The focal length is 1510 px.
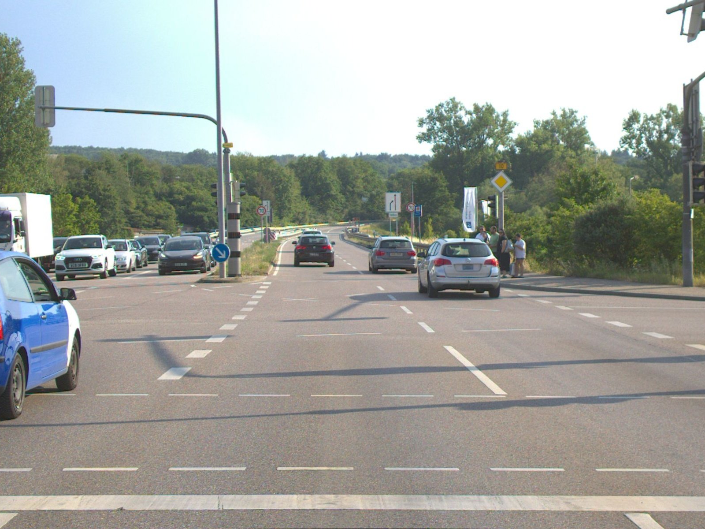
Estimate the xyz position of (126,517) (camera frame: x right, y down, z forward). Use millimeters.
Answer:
(-1251, 1392, 8375)

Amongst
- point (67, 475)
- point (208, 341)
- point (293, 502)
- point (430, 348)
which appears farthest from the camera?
point (208, 341)

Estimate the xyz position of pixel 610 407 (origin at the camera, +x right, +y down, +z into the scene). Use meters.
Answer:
(2.39, 1.31, 13.98)

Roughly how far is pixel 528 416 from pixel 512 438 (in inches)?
60.1

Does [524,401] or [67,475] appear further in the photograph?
[524,401]

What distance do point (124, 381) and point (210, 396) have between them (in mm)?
1824

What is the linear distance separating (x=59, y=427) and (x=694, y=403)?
19.6 ft

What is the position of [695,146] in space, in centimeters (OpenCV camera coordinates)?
(935, -320, 4105)

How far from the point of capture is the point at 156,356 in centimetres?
1952

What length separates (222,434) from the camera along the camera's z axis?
1184cm

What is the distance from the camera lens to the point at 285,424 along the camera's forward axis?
12.6 m

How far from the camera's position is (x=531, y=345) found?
70.6 feet

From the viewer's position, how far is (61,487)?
934cm

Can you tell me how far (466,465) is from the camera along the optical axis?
33.7ft

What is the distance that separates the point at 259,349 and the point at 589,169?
38561mm

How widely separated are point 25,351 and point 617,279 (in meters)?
32.5

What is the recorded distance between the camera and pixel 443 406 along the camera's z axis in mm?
13878

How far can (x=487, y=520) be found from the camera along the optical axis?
826cm

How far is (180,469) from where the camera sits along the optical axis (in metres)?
9.98

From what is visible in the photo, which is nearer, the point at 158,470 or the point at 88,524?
the point at 88,524

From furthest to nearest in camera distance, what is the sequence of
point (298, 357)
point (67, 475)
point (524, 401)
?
point (298, 357) → point (524, 401) → point (67, 475)

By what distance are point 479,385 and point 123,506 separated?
7.72 metres
